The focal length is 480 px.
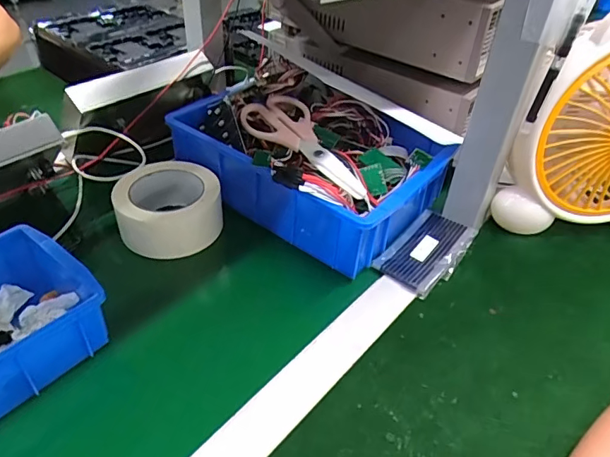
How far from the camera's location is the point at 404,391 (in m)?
0.395

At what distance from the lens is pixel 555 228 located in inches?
21.68

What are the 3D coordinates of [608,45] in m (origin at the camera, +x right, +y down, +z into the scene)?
(0.273, -0.165, 0.432)

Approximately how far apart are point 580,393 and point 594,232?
0.231 meters

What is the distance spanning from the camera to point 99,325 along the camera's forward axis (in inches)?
15.78

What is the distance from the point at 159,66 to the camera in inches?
24.84

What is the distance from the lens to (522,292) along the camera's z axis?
482 mm

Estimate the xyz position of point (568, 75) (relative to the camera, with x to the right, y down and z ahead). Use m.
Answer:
(0.236, -0.137, 0.429)

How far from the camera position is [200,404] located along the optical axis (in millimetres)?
455

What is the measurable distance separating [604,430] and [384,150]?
31.7 cm

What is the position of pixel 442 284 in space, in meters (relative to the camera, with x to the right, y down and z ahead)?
(0.139, 0.057, 0.485)

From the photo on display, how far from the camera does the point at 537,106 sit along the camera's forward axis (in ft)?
1.437

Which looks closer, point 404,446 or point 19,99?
point 404,446

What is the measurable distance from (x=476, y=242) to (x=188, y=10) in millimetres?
497

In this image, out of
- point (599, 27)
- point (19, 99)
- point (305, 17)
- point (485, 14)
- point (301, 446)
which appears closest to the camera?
point (301, 446)

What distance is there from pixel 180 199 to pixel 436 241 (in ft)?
0.970

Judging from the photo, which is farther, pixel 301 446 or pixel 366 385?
pixel 366 385

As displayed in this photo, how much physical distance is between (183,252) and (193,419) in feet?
0.548

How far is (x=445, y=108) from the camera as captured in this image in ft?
1.991

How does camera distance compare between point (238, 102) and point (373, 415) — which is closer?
point (373, 415)

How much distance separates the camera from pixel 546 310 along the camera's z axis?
46.5cm

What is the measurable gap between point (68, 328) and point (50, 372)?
0.039 m

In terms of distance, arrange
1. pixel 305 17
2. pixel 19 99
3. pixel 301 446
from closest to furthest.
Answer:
pixel 301 446 < pixel 305 17 < pixel 19 99
